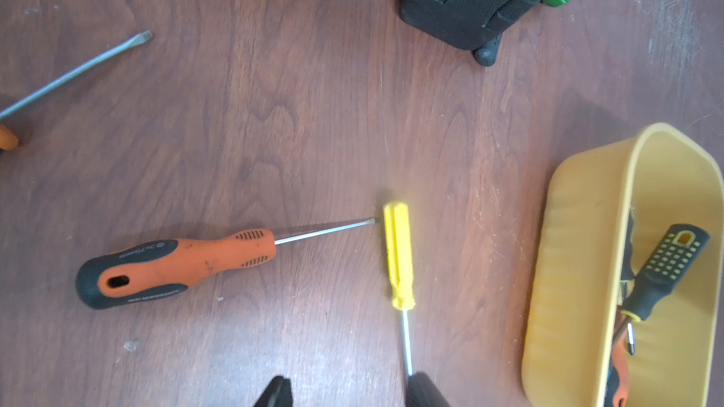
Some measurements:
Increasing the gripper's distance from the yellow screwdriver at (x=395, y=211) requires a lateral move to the left.
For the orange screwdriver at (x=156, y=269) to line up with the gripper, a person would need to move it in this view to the right.
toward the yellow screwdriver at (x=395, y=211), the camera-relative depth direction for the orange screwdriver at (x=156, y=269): farther
